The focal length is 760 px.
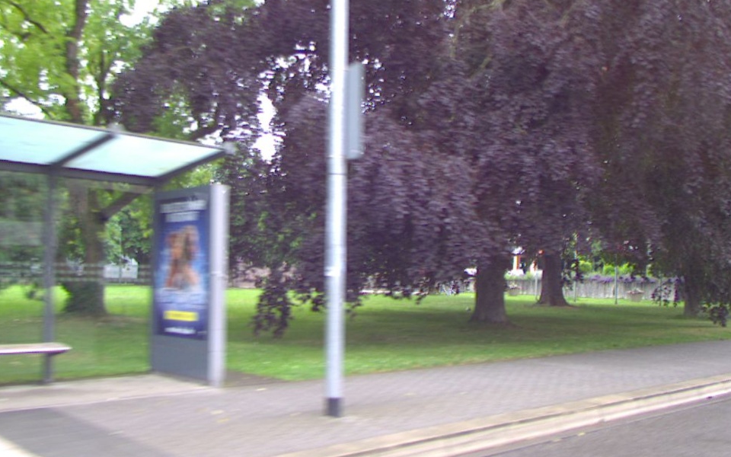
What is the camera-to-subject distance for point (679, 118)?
45.5 feet

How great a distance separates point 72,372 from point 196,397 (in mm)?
2433

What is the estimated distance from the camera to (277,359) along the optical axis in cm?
1151

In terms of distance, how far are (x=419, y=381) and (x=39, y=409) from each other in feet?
16.0

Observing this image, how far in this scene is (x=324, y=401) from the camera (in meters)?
7.97

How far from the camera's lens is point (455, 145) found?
1431 centimetres

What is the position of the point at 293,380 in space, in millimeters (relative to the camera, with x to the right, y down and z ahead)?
(-923, 1857, 9497)

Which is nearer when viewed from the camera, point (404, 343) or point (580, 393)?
point (580, 393)

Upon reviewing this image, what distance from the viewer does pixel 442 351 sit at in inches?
526

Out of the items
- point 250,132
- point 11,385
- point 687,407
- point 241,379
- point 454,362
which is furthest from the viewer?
point 250,132

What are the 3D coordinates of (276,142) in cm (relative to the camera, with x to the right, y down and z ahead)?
(-184, -168, 1535)

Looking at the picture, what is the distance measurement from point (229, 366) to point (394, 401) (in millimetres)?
3136

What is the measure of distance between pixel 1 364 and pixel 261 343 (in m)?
5.64

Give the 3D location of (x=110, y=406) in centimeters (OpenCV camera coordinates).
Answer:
(-254, 170, 720)

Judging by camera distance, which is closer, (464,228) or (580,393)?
(580,393)

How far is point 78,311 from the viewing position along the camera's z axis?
18.6 meters

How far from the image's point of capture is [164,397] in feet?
25.7

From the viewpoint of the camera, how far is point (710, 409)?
32.7ft

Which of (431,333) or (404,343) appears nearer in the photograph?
(404,343)

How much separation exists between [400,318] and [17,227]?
14177 mm

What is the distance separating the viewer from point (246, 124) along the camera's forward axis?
47.9 feet

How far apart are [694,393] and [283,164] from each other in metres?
8.41

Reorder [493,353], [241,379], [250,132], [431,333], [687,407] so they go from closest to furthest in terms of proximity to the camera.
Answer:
[241,379], [687,407], [493,353], [250,132], [431,333]
